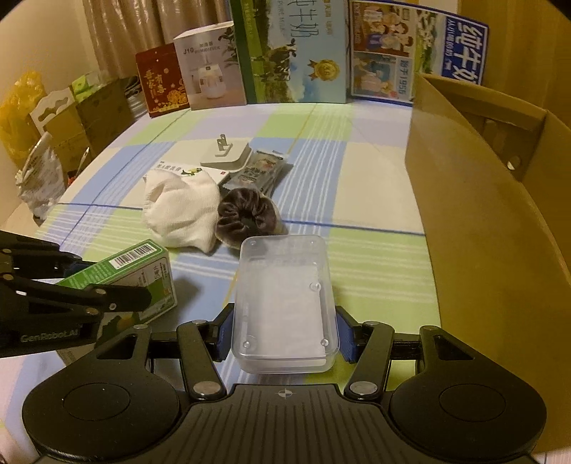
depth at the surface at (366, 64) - 41.1 centimeters
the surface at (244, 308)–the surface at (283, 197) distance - 18.4 centimeters
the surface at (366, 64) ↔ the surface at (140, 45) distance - 148.3 centimeters
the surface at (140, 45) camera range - 107.9 centimeters
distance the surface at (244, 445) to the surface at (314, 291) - 9.9 centimeters
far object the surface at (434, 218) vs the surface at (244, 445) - the surface at (434, 218)
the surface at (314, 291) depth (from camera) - 13.5 centimeters
